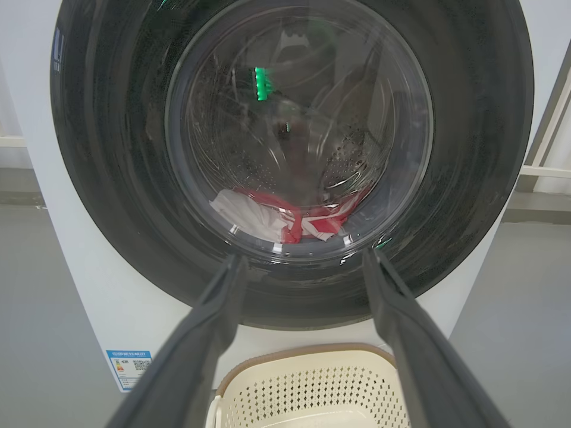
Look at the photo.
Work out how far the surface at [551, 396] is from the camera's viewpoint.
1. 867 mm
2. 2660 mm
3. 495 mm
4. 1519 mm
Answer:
3. 495 mm
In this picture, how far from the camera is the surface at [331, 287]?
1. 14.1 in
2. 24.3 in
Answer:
1. 14.1 in
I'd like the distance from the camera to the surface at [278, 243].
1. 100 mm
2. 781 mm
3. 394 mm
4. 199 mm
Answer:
3. 394 mm
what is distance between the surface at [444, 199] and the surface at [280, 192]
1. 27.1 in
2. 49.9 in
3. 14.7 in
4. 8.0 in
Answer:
4. 8.0 in
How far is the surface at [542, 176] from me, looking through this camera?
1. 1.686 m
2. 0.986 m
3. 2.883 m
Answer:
2. 0.986 m
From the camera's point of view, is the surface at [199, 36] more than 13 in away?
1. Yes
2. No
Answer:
2. No
